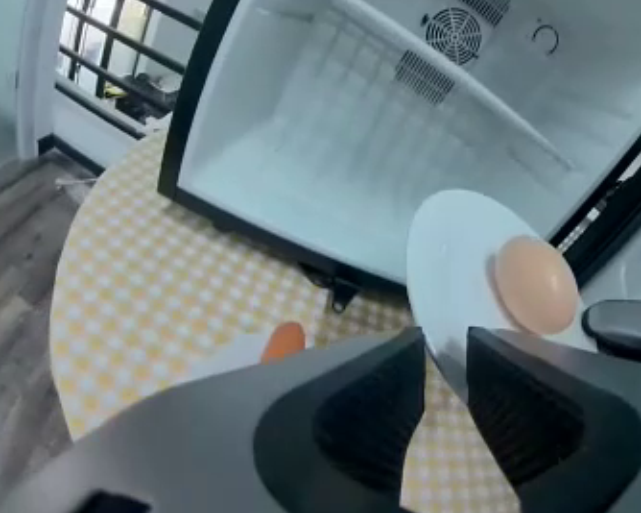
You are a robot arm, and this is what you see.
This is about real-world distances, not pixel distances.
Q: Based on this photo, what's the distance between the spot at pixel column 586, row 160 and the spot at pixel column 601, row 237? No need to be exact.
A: I get 4 inches.
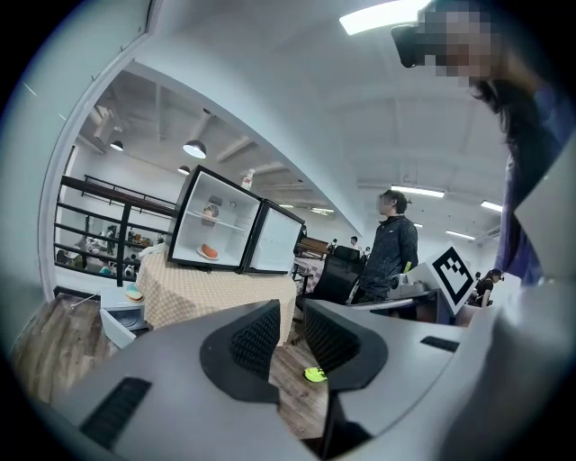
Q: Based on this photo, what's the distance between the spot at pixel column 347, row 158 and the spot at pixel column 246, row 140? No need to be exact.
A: I get 112 inches.
